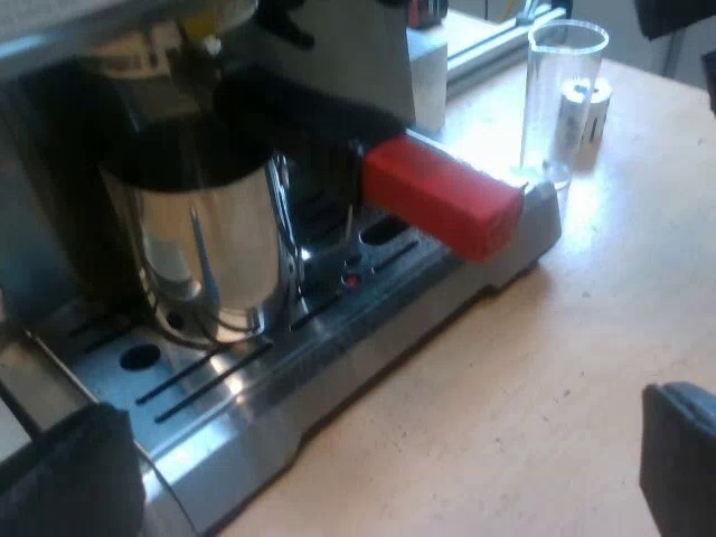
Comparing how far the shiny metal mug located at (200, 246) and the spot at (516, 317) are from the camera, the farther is the spot at (516, 317).
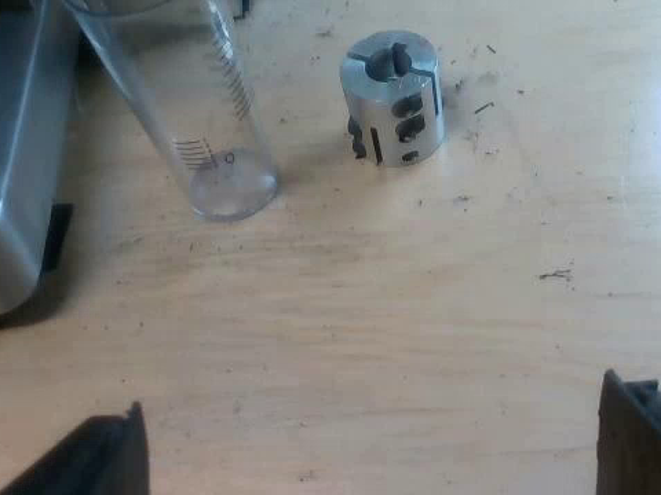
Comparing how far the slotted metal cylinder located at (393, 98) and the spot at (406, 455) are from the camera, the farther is the slotted metal cylinder located at (393, 98).
